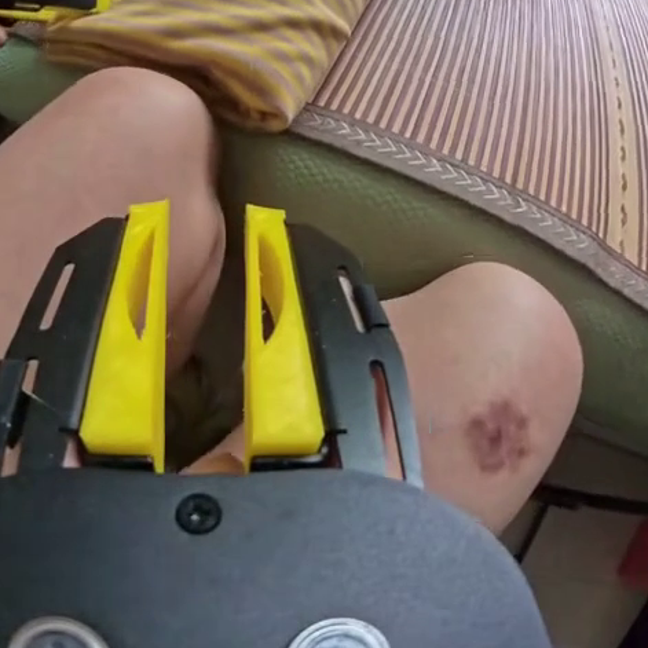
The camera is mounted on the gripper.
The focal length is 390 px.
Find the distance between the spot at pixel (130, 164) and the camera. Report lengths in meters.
0.191 m from the camera.

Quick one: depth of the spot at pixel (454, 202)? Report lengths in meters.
Close to 0.301 m.

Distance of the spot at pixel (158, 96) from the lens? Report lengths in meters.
I'd estimate 0.208 m.

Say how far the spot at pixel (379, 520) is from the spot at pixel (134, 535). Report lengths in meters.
My estimate is 0.035 m.

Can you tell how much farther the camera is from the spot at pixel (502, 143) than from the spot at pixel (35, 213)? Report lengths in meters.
It's 0.139 m deeper.

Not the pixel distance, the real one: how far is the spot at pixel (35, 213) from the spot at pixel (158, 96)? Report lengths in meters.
Around 0.115 m, point to point.

